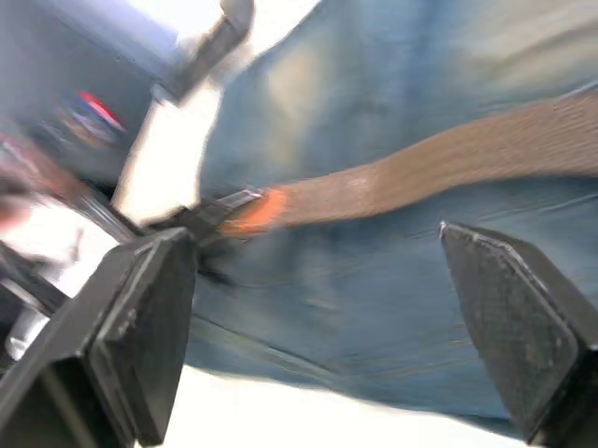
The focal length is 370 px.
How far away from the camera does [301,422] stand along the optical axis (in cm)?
21.5

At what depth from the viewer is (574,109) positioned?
151 millimetres

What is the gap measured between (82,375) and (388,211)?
0.171 metres

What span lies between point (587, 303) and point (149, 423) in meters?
0.081

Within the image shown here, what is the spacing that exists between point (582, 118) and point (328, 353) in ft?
0.548

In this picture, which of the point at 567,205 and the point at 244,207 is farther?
the point at 244,207

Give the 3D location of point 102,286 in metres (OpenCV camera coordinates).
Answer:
(-0.036, 0.012, 0.067)

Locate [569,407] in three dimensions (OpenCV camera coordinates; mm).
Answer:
(46, 31, 60)

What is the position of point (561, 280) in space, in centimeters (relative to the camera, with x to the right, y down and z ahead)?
(5.0, 1.1, 6.7)

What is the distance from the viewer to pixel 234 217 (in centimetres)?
21.9

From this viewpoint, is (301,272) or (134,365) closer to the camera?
(134,365)

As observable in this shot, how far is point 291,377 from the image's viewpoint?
0.762 feet

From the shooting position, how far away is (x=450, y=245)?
10.0 centimetres

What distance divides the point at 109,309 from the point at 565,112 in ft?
0.600

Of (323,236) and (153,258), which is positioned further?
(323,236)

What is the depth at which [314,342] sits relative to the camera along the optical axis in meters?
0.221

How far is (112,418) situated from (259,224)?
165 mm

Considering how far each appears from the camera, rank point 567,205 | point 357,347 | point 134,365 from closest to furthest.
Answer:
point 134,365 → point 567,205 → point 357,347

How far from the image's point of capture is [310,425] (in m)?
0.209

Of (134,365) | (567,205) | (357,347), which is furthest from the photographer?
(357,347)

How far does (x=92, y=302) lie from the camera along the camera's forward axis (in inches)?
2.47

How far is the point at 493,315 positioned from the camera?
0.079 m

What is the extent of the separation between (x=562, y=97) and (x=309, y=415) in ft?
0.679
